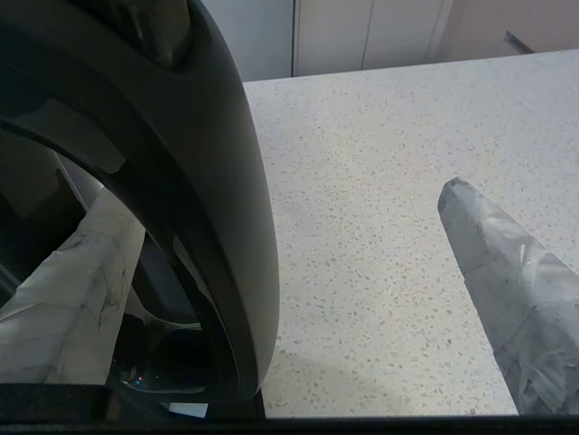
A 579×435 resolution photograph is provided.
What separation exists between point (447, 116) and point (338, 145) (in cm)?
12.5

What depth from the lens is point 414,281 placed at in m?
0.28

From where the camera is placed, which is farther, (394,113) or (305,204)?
(394,113)

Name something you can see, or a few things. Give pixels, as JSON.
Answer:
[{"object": "kettle handle", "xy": [212, 150]}]

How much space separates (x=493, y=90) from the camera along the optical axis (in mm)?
440

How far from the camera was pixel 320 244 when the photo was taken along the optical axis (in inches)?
11.62

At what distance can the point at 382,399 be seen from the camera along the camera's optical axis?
22.4 cm

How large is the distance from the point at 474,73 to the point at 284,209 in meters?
0.31

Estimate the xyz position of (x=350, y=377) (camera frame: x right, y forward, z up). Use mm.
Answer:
(35, 231, -95)

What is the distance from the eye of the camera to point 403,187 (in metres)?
0.34

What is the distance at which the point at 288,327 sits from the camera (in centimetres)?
25.2

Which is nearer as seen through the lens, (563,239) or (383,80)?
(563,239)

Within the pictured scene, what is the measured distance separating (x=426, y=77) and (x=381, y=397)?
1.199 ft

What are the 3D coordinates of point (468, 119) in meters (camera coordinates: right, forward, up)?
(0.180, 0.405, 0.099)

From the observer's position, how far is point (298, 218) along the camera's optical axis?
0.31 m

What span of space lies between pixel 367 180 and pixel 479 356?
0.16 meters

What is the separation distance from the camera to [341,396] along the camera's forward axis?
0.23 m
